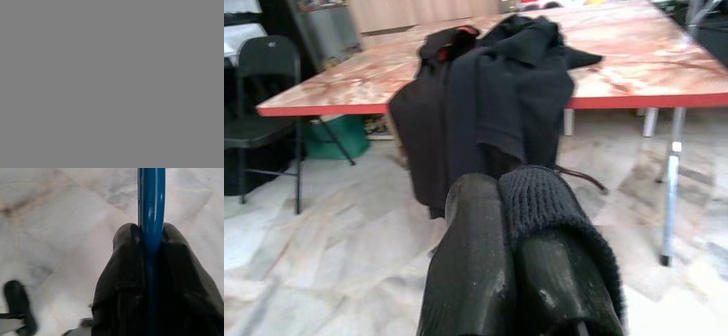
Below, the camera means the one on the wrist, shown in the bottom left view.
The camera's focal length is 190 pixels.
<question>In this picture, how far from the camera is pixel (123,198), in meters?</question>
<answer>0.648 m</answer>
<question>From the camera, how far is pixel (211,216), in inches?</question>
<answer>25.6 in</answer>
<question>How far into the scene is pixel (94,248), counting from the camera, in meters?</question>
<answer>0.654 m</answer>
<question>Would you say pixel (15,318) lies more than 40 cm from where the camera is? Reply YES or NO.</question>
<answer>YES</answer>
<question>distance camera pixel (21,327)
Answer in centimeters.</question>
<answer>63.2 cm</answer>
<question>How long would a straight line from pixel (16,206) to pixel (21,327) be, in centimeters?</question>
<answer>39.6 cm</answer>
